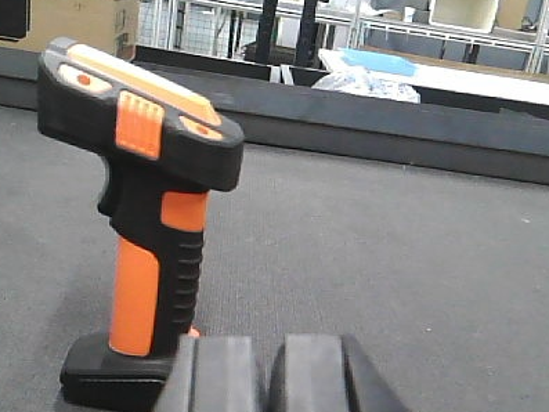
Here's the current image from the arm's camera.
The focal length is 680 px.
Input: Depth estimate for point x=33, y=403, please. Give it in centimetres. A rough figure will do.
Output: 36 cm
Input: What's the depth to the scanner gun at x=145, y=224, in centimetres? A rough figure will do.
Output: 35 cm
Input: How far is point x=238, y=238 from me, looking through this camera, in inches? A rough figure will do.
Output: 24 in
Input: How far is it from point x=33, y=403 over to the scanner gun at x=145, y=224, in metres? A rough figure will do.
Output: 0.12 m
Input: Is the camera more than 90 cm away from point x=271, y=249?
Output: no
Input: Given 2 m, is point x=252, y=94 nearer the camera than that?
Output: yes
